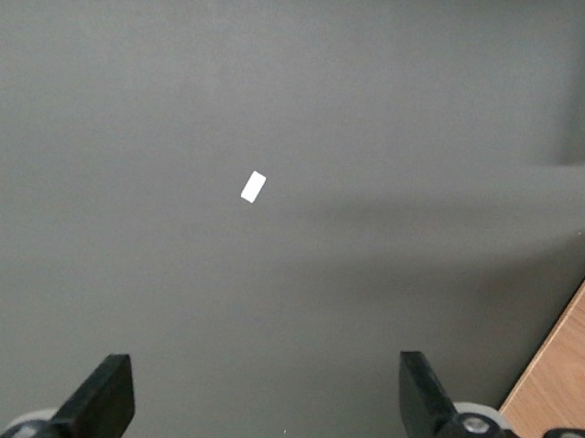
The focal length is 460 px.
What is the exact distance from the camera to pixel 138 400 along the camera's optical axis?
65.9 centimetres

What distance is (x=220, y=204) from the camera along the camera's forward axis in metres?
0.57

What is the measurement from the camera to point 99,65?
52.5 cm

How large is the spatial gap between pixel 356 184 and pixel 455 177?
0.12 meters

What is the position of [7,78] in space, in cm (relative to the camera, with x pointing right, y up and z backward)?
(-33.1, 16.4, -52.9)

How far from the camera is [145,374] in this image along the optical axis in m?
0.65

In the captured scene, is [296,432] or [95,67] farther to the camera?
[296,432]

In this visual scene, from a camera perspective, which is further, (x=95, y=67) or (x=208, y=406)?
(x=208, y=406)

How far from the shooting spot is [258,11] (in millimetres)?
508

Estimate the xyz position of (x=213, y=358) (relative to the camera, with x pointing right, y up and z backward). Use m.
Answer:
(-0.109, -0.192, -0.635)

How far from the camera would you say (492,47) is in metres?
0.52

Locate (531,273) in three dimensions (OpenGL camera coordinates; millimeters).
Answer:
(313, -71, -598)

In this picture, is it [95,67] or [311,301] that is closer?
[95,67]

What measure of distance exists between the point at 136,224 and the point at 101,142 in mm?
109

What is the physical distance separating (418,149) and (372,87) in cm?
9.3

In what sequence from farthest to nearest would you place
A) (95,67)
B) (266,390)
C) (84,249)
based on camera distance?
(266,390) > (84,249) > (95,67)

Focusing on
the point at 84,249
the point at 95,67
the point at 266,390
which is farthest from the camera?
the point at 266,390

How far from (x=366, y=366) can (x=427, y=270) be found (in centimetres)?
16.2

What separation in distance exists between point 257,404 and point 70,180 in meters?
0.40

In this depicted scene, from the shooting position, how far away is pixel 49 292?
60.5 centimetres

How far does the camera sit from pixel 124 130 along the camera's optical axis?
0.55m

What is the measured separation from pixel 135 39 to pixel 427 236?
0.42 meters

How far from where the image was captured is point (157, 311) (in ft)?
2.02
